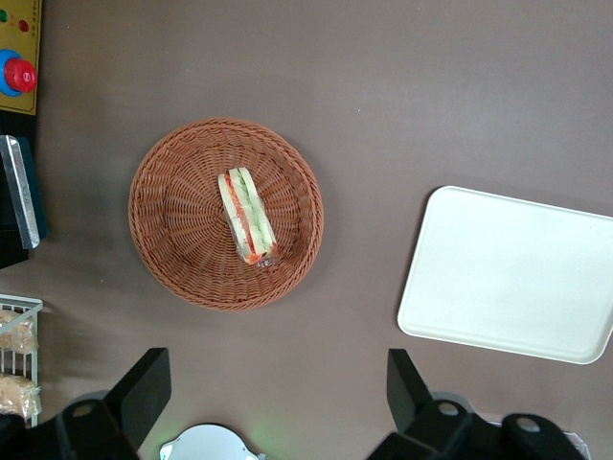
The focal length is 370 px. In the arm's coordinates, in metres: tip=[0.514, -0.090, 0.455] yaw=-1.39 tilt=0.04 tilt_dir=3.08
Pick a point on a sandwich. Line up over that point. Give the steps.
Sandwich: at (247, 216)
Where the gripper would land: (302, 212)
Gap right in the image ≈ -0.073 m
Gap up in the image ≈ 0.006 m
Image right, in the arm's axes = (cos(yaw), sin(yaw)) = (cos(-1.39), sin(-1.39)) = (0.180, -0.984)
Image up, in the arm's axes = (-sin(yaw), cos(yaw)) = (0.984, 0.180)
Move = gap right × image right + gap up × image up = -0.073 × (0.180, -0.984) + 0.006 × (0.984, 0.180) = (-0.007, 0.073) m
New position = tip + move = (0.514, -0.090) + (-0.007, 0.073) = (0.507, -0.017) m
Distance to move = √((-0.007)² + 0.073²) = 0.073 m
Lined up before moving (within 0.02 m)? 0.073 ≥ 0.02, so no
